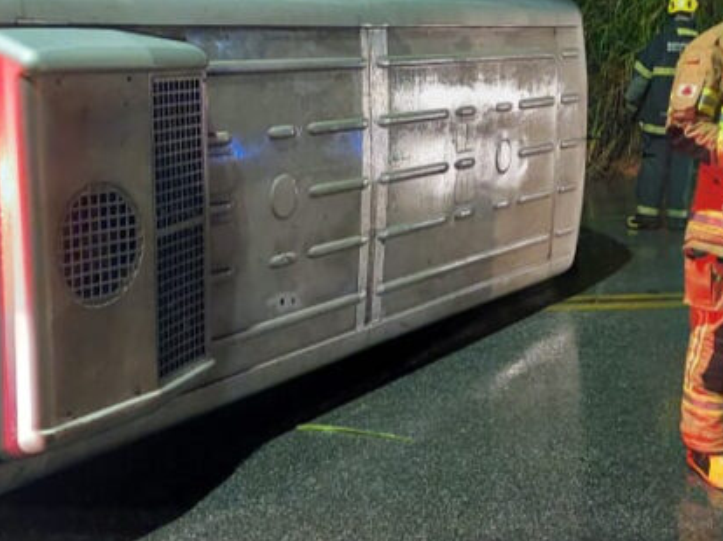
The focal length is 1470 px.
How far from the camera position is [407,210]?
638 centimetres

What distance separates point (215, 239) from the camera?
200 inches

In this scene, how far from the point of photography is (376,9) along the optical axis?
5.98 meters

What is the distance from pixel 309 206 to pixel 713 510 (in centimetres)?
186

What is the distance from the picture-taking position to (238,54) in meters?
5.13

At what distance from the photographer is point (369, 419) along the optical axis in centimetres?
608

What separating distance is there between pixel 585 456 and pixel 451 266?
151cm

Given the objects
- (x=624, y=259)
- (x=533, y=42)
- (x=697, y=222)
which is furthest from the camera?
(x=624, y=259)

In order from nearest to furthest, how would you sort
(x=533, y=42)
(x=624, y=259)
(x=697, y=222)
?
(x=697, y=222), (x=533, y=42), (x=624, y=259)

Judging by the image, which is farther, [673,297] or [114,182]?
[673,297]

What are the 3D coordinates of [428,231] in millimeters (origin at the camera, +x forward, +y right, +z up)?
(6604, 302, 177)

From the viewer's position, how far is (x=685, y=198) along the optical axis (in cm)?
1037

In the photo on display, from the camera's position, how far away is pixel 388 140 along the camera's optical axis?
6139 millimetres

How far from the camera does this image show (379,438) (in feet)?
19.2

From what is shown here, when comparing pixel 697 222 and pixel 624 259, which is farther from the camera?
pixel 624 259

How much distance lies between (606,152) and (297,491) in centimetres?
833

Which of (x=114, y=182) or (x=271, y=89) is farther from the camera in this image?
(x=271, y=89)

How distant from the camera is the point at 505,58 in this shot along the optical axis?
7115mm

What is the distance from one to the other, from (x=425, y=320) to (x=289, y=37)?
69.5 inches

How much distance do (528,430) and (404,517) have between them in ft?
3.63

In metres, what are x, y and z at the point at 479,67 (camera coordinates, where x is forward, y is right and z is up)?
(6.87, 0.55, 0.95)

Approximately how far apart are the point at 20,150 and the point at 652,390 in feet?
11.3

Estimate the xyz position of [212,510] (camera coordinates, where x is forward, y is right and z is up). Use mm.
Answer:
(5066, -515, -827)
